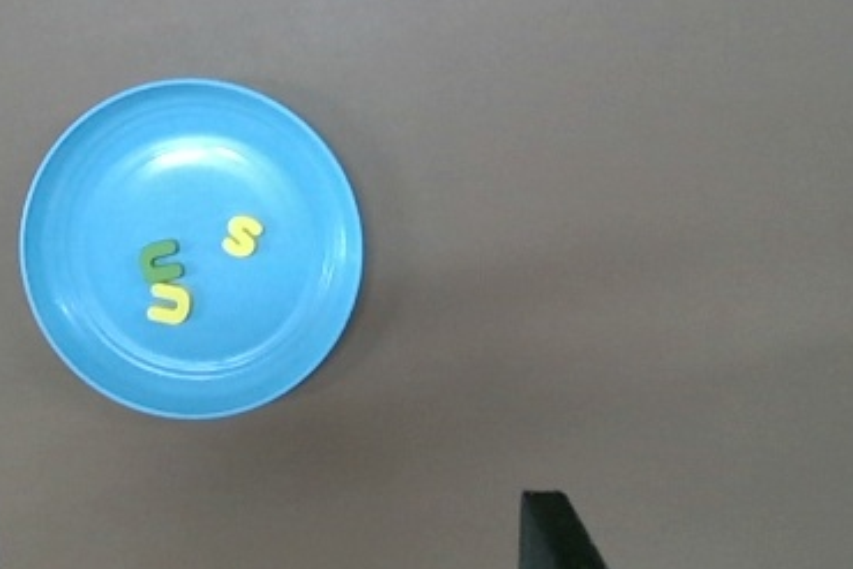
For the blue plate, the width is 0.197 m.
The blue plate lies at roughly 0.530 m from the camera.
